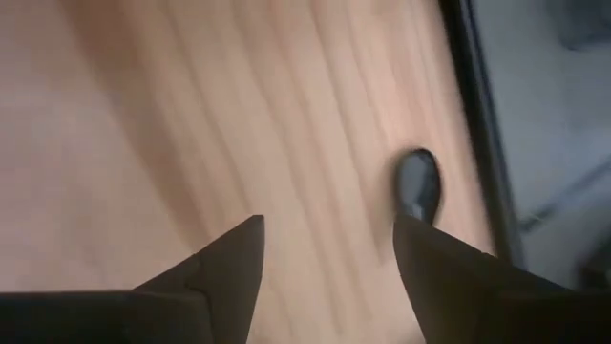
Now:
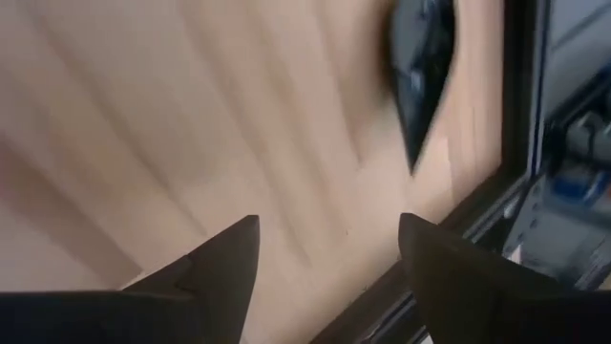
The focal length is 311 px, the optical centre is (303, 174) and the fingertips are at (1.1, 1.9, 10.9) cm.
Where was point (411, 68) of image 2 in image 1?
[414, 202]
